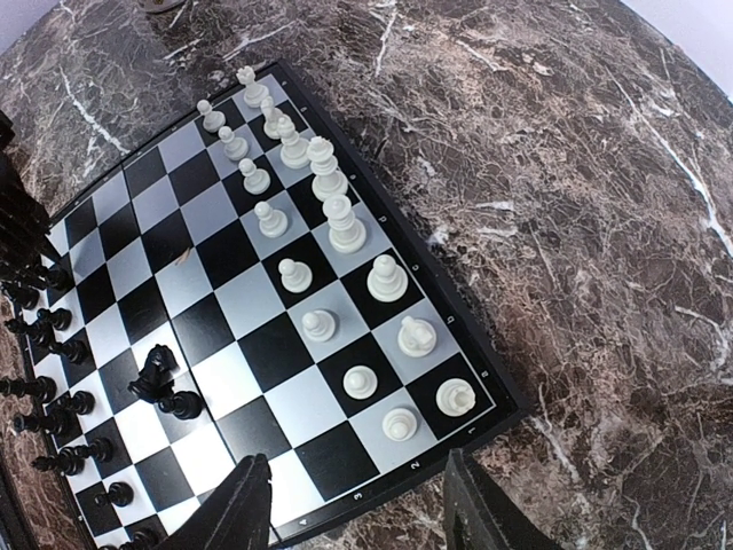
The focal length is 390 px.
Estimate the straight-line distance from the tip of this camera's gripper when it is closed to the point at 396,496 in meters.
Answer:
0.095

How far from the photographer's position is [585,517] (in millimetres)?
163

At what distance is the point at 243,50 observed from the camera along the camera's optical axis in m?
0.286

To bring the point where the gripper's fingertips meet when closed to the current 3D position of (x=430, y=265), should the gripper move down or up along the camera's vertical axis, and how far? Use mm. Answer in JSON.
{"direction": "up", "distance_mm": 57}

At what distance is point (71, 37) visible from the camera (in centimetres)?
36.0

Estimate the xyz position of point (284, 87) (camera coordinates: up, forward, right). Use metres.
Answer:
(0.128, 0.244, -0.049)

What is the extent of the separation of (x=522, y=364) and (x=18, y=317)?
351 mm

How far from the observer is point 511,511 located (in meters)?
0.064

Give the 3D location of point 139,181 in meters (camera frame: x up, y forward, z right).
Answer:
(0.065, 0.239, -0.151)

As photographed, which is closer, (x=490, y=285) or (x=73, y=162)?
(x=490, y=285)

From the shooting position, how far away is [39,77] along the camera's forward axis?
1.132ft

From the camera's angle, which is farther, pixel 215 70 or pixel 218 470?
pixel 215 70

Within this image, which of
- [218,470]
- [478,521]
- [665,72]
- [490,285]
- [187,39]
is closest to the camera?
[478,521]

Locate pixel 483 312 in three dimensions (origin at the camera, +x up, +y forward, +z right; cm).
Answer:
(-2.0, 20.4, 6.9)

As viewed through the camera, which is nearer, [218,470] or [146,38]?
[218,470]

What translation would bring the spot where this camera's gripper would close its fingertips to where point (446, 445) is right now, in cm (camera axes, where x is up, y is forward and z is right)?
(-2.9, 7.8, 4.2)

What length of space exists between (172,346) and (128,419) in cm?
5.4

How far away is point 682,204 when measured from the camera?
203 millimetres

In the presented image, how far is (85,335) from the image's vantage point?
0.695 feet

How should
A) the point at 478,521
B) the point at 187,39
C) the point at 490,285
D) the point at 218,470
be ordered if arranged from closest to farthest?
the point at 478,521
the point at 218,470
the point at 490,285
the point at 187,39

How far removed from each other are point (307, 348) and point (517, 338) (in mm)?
111

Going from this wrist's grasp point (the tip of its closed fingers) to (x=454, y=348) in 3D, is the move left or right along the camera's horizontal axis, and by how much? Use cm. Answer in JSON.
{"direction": "right", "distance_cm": 4.7}

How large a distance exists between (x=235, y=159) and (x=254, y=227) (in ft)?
0.167

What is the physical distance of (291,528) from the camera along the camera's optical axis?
0.168 m

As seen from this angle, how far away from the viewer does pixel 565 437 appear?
0.179m

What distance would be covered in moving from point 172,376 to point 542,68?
32.6 centimetres

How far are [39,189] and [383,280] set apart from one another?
33.4cm
